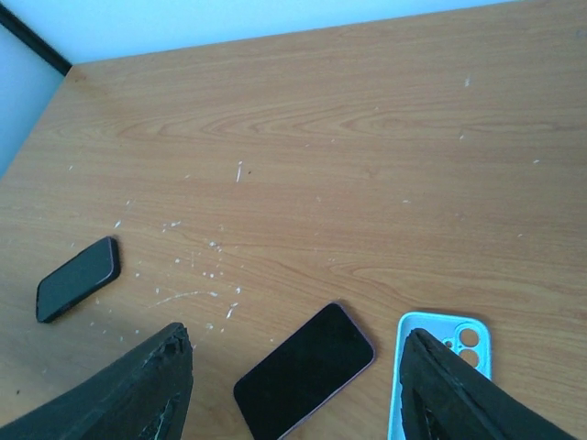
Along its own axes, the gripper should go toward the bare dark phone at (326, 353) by 3 cm right and 21 cm down.
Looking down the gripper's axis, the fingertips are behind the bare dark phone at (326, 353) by 18 cm.
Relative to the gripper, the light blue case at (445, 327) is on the right.
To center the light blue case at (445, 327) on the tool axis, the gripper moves 13 cm right and 16 cm down.
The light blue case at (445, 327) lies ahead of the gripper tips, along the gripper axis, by 17 cm.
